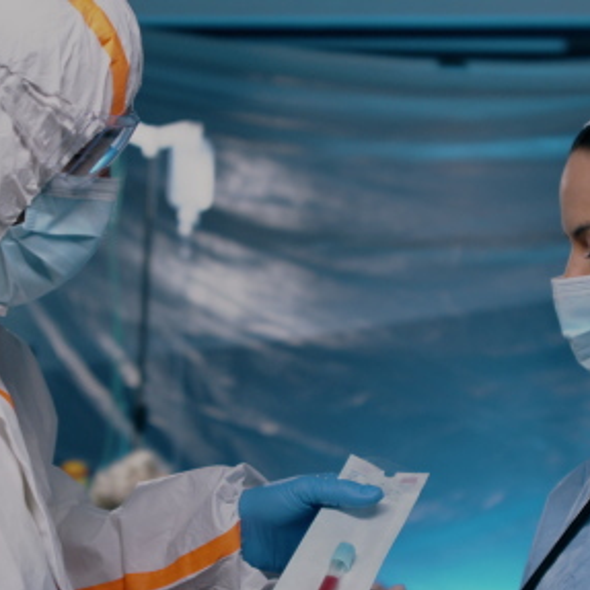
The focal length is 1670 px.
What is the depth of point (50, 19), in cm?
111.9
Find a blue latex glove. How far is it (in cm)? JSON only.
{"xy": [292, 514], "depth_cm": 130.2}
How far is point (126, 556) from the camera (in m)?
1.33
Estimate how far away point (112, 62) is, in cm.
115.4
